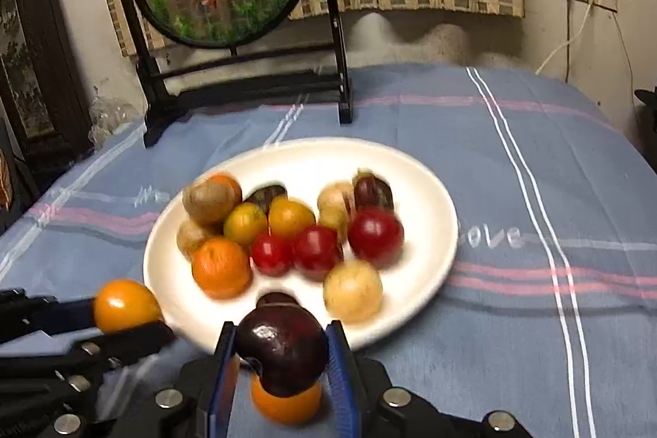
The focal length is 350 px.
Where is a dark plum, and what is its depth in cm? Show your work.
Pixel: (281, 350)
Endpoints: (251, 370), (316, 319)
Apparent size = sqrt((316 - 251)^2 + (370 - 319)^2) = 83 px
Actual size ≈ 2.7 cm
Distance = focal length * actual size / apparent size = 350 * 2.7 / 83 = 11.4 cm
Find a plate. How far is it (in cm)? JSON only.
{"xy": [432, 212], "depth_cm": 26.5}
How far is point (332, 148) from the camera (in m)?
0.355
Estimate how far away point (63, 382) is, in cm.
9.7
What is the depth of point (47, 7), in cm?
100.1
